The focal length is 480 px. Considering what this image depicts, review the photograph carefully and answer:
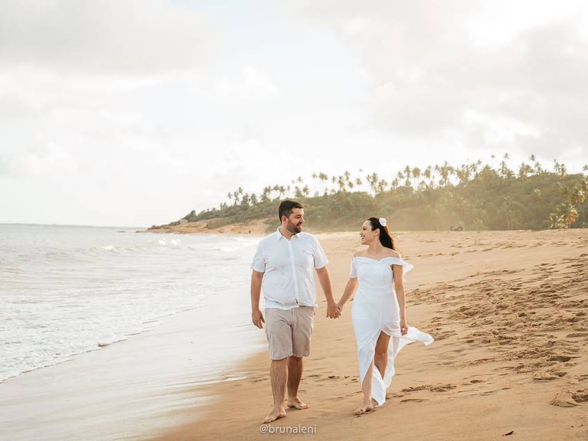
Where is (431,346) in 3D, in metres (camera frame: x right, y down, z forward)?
(1.87, 1.72, 6.57)

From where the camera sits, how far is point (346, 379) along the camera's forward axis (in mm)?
5762

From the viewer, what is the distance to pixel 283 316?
463 cm

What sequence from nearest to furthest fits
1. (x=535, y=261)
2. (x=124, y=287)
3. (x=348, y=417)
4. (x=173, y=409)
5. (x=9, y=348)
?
(x=348, y=417), (x=173, y=409), (x=9, y=348), (x=535, y=261), (x=124, y=287)

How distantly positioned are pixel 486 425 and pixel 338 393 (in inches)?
76.1

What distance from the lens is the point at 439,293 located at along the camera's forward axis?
35.0ft

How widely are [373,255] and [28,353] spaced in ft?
22.3

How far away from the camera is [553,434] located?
3.24m

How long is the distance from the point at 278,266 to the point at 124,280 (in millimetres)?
15999

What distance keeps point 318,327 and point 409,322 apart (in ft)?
5.67

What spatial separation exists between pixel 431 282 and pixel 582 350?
7653 mm

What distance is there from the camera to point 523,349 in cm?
555

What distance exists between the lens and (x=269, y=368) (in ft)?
22.0

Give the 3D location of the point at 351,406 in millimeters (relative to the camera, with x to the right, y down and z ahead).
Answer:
(558, 1801, 4644)

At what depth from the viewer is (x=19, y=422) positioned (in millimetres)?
5256

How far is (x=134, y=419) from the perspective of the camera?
16.3ft

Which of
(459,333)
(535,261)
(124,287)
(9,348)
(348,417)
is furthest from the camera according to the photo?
(124,287)

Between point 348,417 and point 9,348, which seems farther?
point 9,348

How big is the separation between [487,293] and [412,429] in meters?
6.21

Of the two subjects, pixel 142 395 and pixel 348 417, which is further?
pixel 142 395

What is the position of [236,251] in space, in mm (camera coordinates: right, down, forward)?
(-4908, 2637, 41098)

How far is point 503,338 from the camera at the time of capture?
6.16 meters

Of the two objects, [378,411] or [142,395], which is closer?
[378,411]
